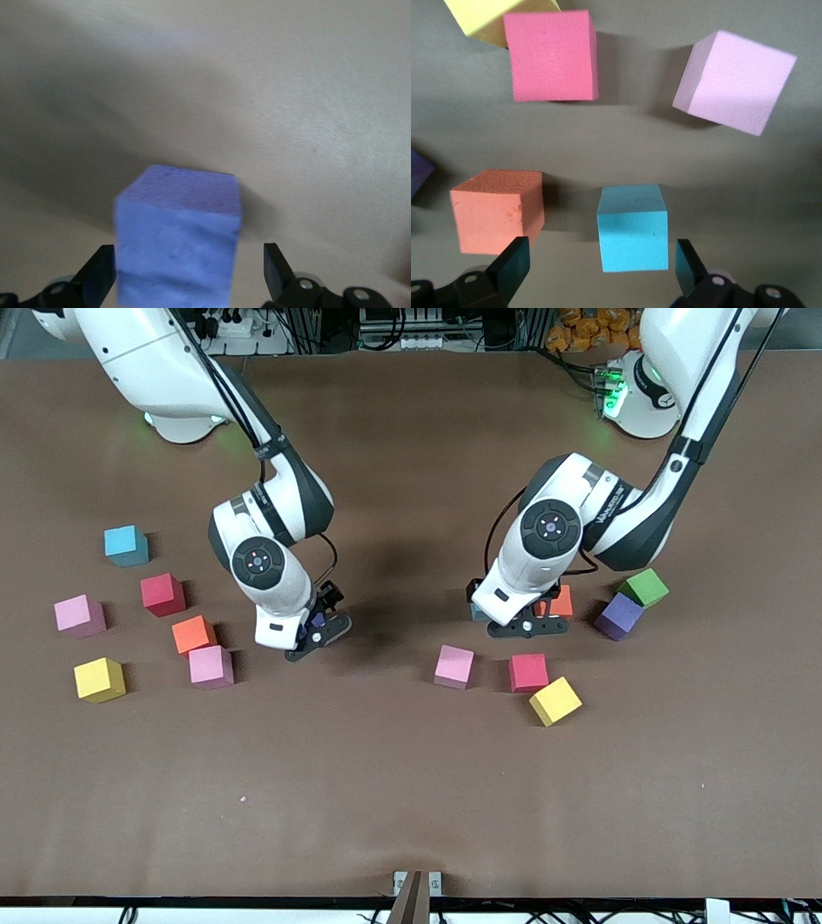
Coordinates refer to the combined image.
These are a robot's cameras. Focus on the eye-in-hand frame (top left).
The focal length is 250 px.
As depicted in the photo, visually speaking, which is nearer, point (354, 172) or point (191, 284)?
point (191, 284)

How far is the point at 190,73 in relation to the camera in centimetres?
15.8

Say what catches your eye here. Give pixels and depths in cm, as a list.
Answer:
- purple block (178, 240): 11.4 cm

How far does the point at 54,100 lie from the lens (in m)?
0.167

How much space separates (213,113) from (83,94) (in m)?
0.087

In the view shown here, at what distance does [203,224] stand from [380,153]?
0.421 ft

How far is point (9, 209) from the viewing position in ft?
0.615

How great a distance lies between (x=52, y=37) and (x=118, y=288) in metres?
0.155

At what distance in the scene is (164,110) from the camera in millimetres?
164

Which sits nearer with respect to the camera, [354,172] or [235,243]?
[235,243]

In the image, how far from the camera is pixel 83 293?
4.37 inches

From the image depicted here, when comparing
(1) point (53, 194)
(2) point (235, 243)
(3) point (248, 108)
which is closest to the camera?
(2) point (235, 243)

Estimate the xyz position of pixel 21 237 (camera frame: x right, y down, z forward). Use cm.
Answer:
(-14.1, 6.4, 19.2)

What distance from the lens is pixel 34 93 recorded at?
167 mm

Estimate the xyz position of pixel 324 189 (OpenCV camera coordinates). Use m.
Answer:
(0.081, 0.024, 0.169)

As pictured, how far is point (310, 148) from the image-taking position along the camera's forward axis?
164 millimetres

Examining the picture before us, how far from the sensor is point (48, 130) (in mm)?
172

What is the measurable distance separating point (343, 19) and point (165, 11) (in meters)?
0.105
